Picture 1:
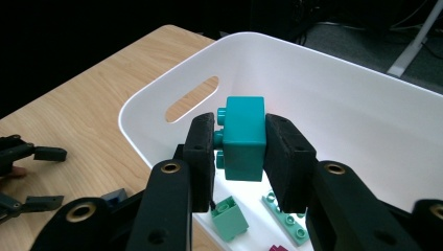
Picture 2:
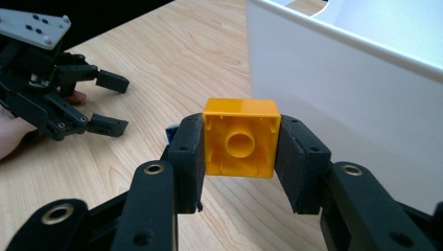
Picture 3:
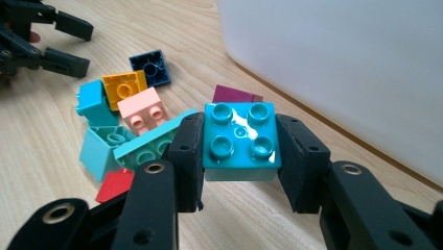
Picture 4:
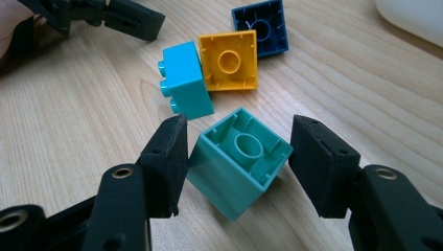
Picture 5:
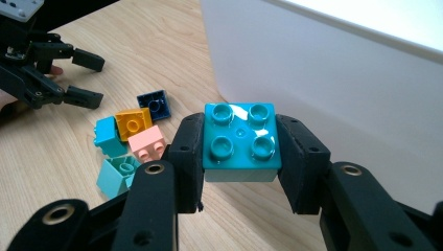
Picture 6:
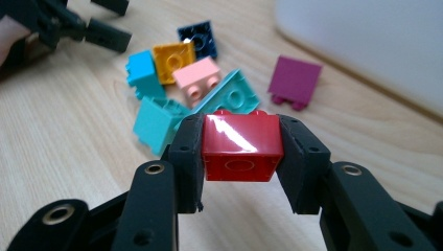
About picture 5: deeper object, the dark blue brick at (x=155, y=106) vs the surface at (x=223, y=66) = the dark blue brick at (x=155, y=106)
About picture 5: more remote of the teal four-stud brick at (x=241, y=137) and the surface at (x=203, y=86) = the surface at (x=203, y=86)
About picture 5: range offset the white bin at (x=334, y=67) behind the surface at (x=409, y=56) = 3.0 cm
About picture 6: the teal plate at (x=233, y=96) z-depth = 17.0 cm
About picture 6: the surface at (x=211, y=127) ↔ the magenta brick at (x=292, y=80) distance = 9.2 cm
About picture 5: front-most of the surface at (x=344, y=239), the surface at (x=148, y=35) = the surface at (x=344, y=239)
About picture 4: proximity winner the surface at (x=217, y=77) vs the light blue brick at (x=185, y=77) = the light blue brick at (x=185, y=77)
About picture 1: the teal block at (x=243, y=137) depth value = 10.0 cm
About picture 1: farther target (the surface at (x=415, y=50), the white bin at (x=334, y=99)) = the surface at (x=415, y=50)
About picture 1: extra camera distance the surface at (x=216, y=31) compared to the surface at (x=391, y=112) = 120.7 cm
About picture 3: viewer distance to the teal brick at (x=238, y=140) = 10.1 cm
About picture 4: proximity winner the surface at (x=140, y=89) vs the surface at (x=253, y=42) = the surface at (x=253, y=42)
